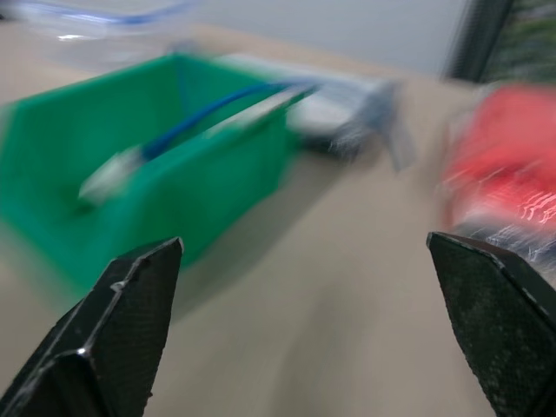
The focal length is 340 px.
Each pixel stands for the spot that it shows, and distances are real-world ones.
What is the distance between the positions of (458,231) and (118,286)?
18.1 centimetres

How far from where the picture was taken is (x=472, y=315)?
78 millimetres

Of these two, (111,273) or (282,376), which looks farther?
(282,376)

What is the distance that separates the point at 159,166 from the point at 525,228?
184mm

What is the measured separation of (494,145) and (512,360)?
0.632ft

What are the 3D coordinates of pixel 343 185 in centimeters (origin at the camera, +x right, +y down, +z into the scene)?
(5.3, -1.8, 25.7)

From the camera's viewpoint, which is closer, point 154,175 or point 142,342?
point 142,342

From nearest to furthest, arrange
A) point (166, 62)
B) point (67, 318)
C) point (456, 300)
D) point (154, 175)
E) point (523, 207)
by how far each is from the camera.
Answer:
1. point (67, 318)
2. point (456, 300)
3. point (154, 175)
4. point (523, 207)
5. point (166, 62)

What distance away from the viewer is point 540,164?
7.98 inches

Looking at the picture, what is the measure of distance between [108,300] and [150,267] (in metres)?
0.015

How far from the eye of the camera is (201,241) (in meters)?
0.190

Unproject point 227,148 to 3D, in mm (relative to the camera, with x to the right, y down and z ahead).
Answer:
(-23, -31, 171)

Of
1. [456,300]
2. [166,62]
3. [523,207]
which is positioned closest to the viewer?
[456,300]

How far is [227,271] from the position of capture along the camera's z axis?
0.627ft

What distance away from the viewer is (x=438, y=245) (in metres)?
0.094

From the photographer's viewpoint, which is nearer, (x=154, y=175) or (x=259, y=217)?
(x=154, y=175)

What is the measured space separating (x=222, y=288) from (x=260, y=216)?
63mm

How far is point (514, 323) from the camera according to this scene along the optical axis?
0.064 meters

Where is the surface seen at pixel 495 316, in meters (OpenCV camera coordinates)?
(0.046, 0.022, 0.070)

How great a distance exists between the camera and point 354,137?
10.42 inches

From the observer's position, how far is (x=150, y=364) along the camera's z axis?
0.241 feet

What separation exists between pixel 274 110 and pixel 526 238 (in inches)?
5.90

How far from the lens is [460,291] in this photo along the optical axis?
83mm
